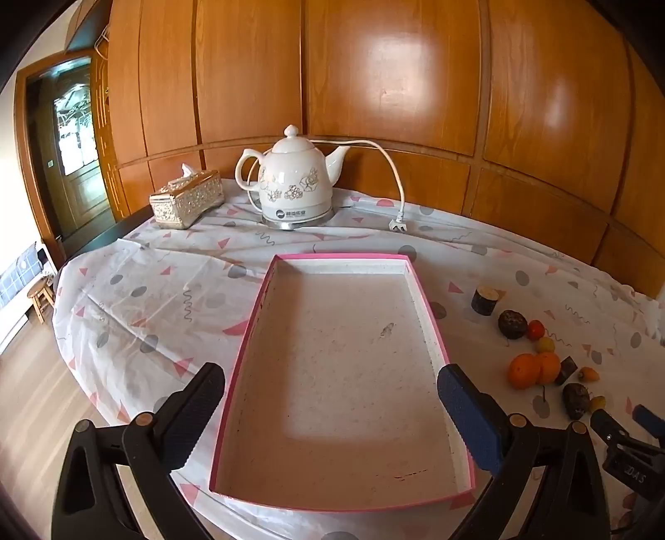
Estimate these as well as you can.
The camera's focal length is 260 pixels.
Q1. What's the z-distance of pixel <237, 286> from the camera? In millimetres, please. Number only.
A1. 346

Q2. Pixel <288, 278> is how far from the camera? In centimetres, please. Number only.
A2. 35.0

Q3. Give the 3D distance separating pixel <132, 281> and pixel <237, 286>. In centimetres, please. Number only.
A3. 23.0

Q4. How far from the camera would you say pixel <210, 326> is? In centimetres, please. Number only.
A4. 28.4

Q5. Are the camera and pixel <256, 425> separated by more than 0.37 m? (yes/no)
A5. No.

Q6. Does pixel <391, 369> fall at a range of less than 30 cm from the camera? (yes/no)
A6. Yes.

